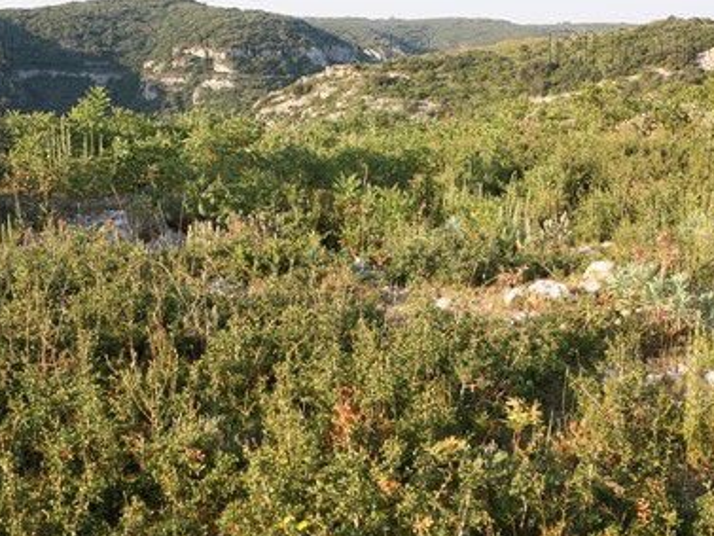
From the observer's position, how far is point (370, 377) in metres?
4.33

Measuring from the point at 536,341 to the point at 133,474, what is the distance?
2522 millimetres

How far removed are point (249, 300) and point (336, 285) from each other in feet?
2.42

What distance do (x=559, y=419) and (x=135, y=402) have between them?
7.74 ft

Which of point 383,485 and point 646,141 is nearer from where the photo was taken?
point 383,485

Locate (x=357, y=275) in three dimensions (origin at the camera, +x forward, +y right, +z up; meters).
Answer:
(6.51, 0.00, -0.06)

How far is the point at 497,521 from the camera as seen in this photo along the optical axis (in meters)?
3.58

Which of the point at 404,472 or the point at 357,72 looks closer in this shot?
the point at 404,472

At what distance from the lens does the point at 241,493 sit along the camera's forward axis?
3.79 meters

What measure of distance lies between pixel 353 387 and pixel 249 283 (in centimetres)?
237

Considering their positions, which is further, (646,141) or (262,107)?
(262,107)

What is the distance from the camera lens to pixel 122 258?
5994mm

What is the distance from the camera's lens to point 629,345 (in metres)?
5.10

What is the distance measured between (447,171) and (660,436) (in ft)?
17.5

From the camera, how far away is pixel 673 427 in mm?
4158

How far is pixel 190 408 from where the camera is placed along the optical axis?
423cm

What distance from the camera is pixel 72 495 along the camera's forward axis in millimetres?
3708

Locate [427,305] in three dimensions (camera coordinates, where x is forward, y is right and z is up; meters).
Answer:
(5.24, 0.46, -0.25)

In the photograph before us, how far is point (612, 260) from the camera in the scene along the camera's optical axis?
6.90m

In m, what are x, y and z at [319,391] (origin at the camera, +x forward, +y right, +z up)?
(4.38, -0.21, -0.68)

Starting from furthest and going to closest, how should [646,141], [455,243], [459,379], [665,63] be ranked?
[665,63] > [646,141] > [455,243] > [459,379]

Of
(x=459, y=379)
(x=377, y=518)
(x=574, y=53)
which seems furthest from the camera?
(x=574, y=53)

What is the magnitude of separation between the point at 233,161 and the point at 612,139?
5031mm
